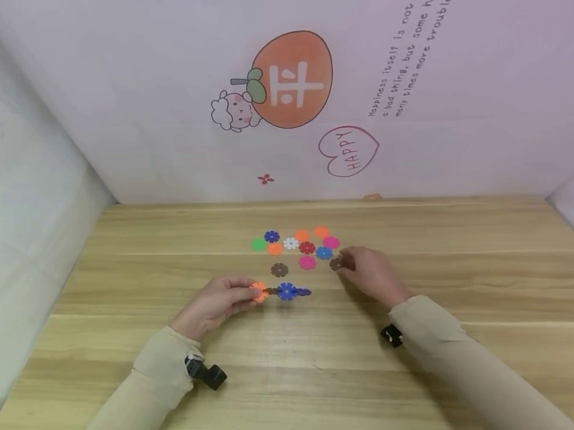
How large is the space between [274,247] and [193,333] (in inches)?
10.13

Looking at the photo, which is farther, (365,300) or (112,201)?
(112,201)

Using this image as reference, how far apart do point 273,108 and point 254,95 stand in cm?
3.9

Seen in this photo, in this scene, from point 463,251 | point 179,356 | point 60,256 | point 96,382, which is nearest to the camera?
point 179,356

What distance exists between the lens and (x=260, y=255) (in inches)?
22.73

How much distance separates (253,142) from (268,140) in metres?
0.028

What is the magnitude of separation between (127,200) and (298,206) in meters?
0.428

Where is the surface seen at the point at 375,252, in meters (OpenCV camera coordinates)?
(0.141, 0.068, 0.487)

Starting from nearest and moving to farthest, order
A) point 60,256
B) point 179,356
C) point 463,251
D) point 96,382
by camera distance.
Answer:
point 179,356 → point 96,382 → point 60,256 → point 463,251

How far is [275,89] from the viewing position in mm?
448

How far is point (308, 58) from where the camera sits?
411 millimetres

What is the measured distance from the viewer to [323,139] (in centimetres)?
54.2

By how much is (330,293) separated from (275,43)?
0.453m

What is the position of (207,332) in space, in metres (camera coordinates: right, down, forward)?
(-0.115, 0.191, 0.403)

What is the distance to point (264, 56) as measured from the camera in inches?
15.95

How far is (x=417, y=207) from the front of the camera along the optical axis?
27.20 inches

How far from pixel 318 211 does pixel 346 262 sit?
0.499ft

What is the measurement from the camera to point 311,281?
548 millimetres

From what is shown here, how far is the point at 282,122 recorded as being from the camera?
500mm

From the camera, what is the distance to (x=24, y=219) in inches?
15.92

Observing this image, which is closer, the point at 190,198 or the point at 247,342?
the point at 247,342

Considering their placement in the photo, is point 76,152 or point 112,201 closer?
point 76,152

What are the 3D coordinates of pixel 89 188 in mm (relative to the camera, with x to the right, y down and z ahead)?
(-439, -66, 578)
